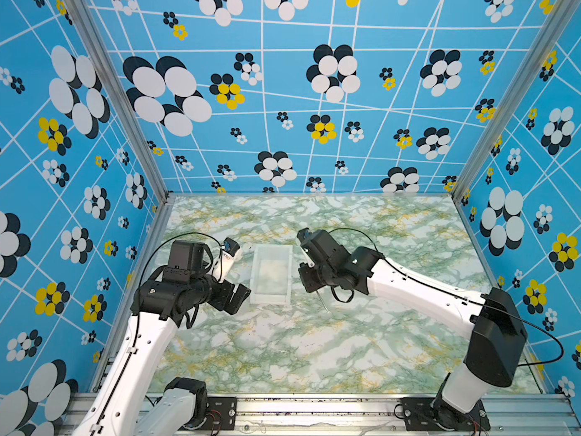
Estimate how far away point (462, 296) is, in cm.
47.7
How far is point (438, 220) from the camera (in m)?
1.143
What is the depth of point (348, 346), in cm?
85.8
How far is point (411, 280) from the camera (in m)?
0.524
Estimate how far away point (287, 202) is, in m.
1.214
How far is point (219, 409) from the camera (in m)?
0.750
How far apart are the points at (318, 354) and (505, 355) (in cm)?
49.5
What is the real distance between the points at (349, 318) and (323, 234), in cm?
39.1
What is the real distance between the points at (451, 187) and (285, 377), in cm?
95.9
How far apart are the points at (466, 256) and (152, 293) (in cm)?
98.2
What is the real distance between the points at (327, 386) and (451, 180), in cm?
89.5
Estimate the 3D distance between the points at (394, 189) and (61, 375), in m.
1.210
